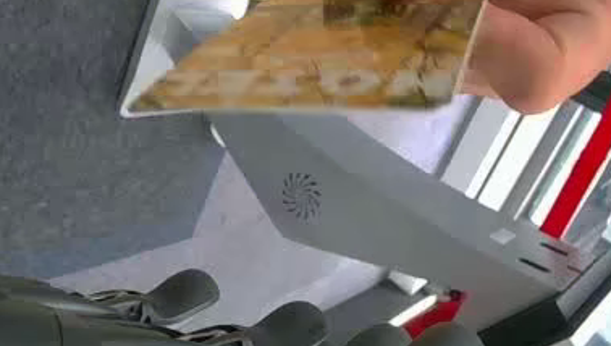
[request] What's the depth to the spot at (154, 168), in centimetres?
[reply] 182.2 cm.
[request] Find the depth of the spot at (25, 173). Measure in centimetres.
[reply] 149.9 cm.
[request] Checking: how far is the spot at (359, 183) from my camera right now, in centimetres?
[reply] 127.8 cm.
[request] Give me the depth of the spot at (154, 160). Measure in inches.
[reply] 70.7 in.
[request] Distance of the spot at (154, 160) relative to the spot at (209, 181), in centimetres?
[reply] 28.9 cm.
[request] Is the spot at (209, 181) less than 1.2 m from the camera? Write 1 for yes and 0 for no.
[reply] 0
